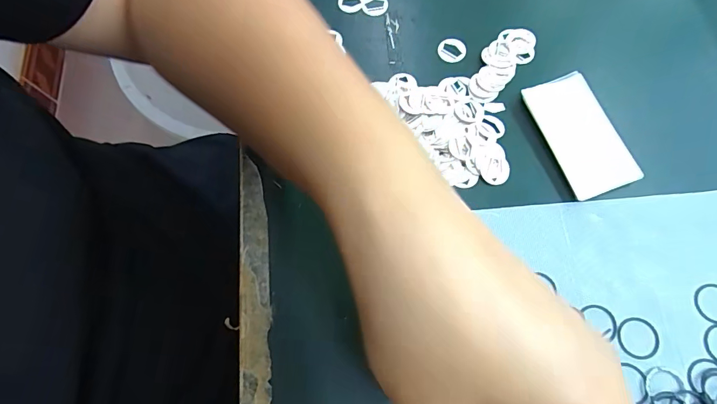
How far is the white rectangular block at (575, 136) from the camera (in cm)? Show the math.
Endpoints: (553, 80), (613, 190)
True size ≈ 7.6 cm
Apparent size = √((613 - 553)² + (190 - 80)²) = 125 px
Focal length ≈ 410 px
Depth = focal length · true size / apparent size = 410 · 7.6 / 125 = 24.9 cm
